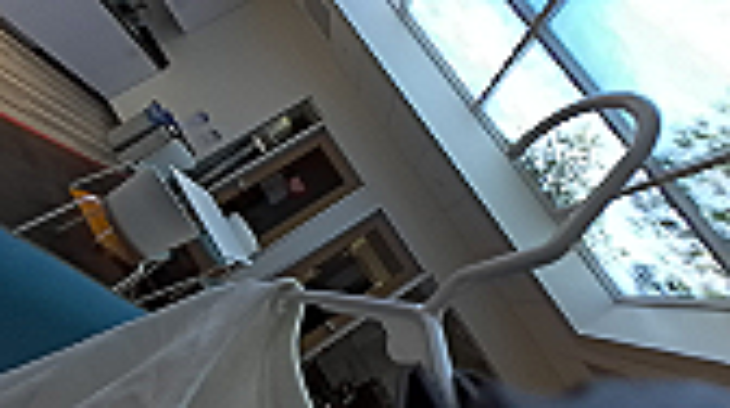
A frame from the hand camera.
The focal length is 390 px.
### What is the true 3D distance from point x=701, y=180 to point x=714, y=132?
about 1.1 feet

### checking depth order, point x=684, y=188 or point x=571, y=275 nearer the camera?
point x=684, y=188

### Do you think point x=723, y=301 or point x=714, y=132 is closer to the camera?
point x=714, y=132

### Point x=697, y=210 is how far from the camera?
about 8.4 feet

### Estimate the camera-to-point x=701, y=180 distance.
about 8.0 feet

